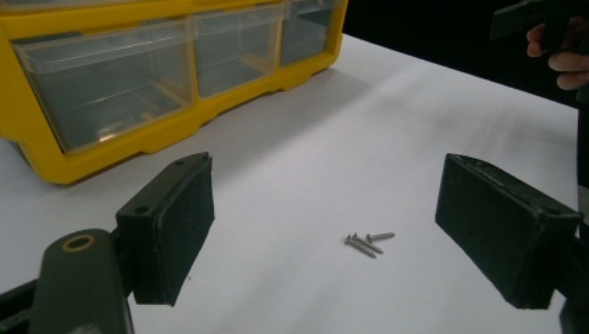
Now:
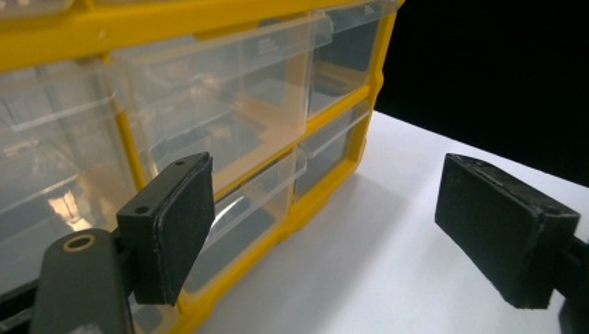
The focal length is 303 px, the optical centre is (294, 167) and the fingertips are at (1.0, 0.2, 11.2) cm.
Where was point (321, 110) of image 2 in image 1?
out of view
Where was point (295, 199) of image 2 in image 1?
[280, 67]
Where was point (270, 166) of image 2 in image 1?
[260, 5]
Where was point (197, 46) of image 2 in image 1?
out of view
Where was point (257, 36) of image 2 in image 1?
out of view
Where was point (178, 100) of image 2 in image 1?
out of view
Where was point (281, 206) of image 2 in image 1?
[269, 67]
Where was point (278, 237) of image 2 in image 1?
[268, 84]
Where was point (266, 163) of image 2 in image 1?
[257, 1]
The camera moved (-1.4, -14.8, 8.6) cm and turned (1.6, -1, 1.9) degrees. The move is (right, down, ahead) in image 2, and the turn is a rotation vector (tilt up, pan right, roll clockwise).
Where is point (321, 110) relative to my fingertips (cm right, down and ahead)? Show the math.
In image 1: out of view, so can't triangulate
Depth ~ 25.2 cm
Right of the camera = (x - centre x) * depth / focal length = (321 - 294) * 25.2 / 303 = 2.2 cm
Down from the camera = (y - centre y) * depth / focal length = (110 - 167) * 25.2 / 303 = -4.7 cm
From the fingertips = (right, down, depth) - fingertips = (2.2, -4.7, 25.2) - (1.0, 0.2, 11.2) = (1.2, -4.9, 14.0) cm
Between the fingers? no
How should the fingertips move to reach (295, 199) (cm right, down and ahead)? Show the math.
In image 1: (280, 67)
Lens distortion: small
Without the rotation = (280, 67) rotated by (-1.6, 1, -1.9) degrees = (282, 77)
Disparity in y = 77 - 199 = -122 px
Pixels from centre = 77 - 167 = -90 px
Depth = (focal length * move down - pixels from centre * move ahead) / disparity = (303 * (-14.8) - (-90) * 8.6) / (-122) = (-4484.4 - (-774)) / (-122) = -3710.4 / (-122) = 30.4 cm
Right of the camera = (x - centre x) * depth / focal length = (295 - 294) * 30.4 / 303 = 0.1 cm
Down from the camera = (y - centre y) * depth / focal length = (199 - 167) * 30.4 / 303 = 3.2 cm
From the fingertips = (right, down, depth) - fingertips = (0.1, 3.2, 30.4) - (1.0, 0.2, 11.2) = (-0.9, 3.0, 19.2) cm
Between the fingers? no
